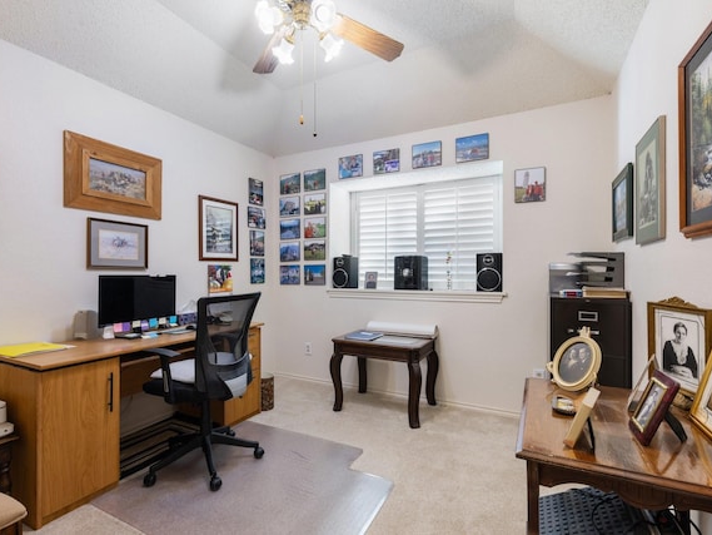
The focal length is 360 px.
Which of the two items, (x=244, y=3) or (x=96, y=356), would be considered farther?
(x=244, y=3)

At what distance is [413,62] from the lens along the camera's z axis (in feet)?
9.68

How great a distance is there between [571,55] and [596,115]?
530 millimetres

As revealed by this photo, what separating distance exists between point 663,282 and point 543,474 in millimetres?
1160

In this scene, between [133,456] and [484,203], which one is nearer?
[133,456]

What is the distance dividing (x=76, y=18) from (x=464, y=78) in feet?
8.88

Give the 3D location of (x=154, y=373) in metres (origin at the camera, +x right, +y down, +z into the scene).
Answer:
(-1.30, 0.68, 2.25)

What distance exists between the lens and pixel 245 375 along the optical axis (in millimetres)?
2345

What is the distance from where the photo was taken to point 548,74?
274cm

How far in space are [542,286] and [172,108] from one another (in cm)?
342

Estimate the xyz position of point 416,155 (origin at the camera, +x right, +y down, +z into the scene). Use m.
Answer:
(0.57, -1.07, 3.44)

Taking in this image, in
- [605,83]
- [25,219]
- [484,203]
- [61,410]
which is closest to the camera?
[61,410]

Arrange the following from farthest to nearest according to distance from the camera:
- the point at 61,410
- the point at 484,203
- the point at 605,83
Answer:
1. the point at 484,203
2. the point at 605,83
3. the point at 61,410

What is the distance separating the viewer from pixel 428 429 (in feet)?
9.14

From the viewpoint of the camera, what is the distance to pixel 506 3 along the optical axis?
7.64 feet

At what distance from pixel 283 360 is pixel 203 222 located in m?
1.80

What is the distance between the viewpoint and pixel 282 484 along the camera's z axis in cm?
204

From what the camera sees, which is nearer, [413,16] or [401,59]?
[413,16]

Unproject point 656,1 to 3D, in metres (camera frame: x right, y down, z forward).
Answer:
(1.39, -1.23, 1.72)

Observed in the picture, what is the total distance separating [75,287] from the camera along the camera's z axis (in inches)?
93.5

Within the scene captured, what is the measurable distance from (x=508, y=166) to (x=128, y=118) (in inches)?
122

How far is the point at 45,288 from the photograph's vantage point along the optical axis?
2211mm

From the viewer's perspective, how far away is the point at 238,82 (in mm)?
3105
